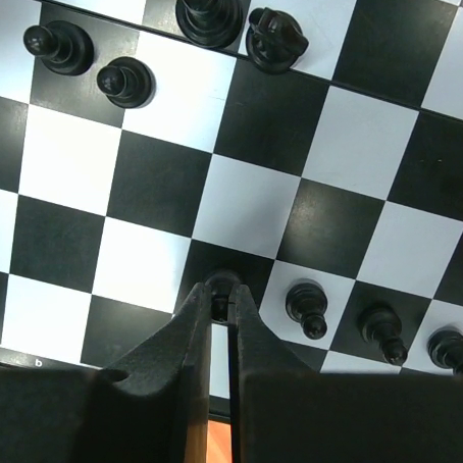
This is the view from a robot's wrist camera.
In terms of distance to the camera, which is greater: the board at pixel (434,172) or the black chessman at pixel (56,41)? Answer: the board
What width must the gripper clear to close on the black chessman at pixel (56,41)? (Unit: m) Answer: 0.015m
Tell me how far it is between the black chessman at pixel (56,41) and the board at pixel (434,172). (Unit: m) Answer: 0.127m
